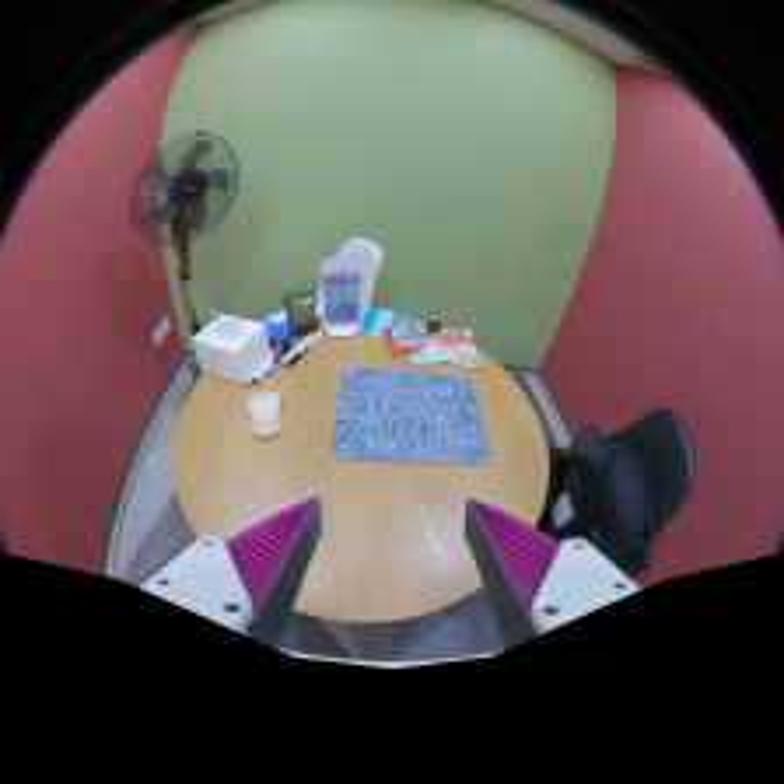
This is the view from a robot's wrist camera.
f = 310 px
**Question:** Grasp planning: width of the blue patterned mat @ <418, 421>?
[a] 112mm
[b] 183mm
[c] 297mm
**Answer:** [c] 297mm

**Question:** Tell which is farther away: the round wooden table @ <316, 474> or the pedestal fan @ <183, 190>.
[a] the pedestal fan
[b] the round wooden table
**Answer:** [a] the pedestal fan

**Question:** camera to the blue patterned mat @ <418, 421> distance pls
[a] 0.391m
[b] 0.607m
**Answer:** [b] 0.607m

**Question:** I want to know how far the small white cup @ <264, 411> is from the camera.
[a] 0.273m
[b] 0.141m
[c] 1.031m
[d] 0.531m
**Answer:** [d] 0.531m

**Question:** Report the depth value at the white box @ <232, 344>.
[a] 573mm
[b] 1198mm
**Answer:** [a] 573mm

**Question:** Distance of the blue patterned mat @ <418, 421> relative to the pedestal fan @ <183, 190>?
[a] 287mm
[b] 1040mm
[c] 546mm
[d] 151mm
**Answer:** [b] 1040mm

